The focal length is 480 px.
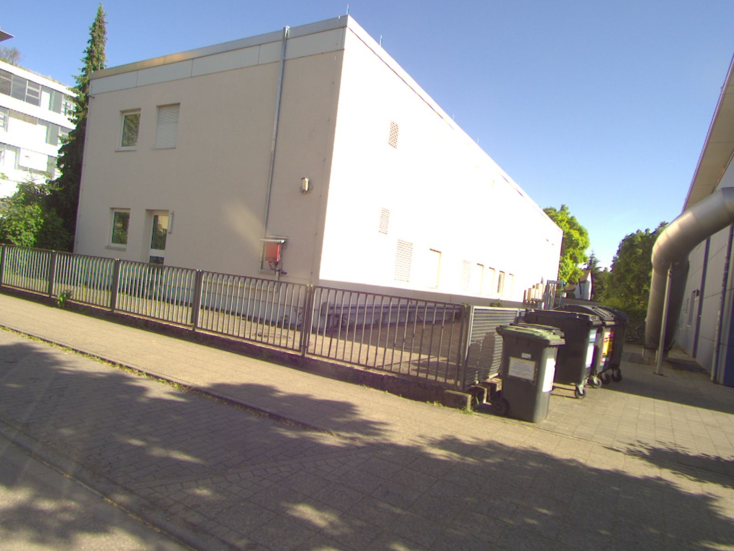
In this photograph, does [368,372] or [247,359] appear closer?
[368,372]

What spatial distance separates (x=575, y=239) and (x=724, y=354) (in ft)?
151

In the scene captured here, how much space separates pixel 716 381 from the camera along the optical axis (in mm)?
11649

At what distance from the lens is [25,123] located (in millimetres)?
47333

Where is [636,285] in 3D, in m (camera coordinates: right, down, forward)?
(19.73, 0.69, 35.49)

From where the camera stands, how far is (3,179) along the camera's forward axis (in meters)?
39.4

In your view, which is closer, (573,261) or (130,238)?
(130,238)

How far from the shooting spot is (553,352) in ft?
19.1

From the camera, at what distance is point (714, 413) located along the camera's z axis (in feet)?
25.9

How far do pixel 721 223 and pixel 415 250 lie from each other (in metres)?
9.68

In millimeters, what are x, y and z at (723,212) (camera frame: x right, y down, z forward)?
(7762, -1324, 10647)

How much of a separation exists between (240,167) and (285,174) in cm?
189

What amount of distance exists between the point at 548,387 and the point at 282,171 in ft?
34.4

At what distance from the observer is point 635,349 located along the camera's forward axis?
786 inches

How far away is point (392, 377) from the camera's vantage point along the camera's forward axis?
23.7 feet

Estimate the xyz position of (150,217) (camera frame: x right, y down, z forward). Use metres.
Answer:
(-7.96, -2.05, 17.53)

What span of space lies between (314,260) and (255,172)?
3.53m

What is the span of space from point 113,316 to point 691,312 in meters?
23.3

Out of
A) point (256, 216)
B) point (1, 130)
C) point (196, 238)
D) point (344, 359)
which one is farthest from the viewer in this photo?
point (1, 130)

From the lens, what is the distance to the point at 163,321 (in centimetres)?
1035

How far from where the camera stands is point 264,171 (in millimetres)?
14501

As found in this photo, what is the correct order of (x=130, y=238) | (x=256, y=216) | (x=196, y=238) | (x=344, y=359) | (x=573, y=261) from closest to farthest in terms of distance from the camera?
1. (x=344, y=359)
2. (x=256, y=216)
3. (x=196, y=238)
4. (x=130, y=238)
5. (x=573, y=261)

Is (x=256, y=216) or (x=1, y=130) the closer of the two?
(x=256, y=216)
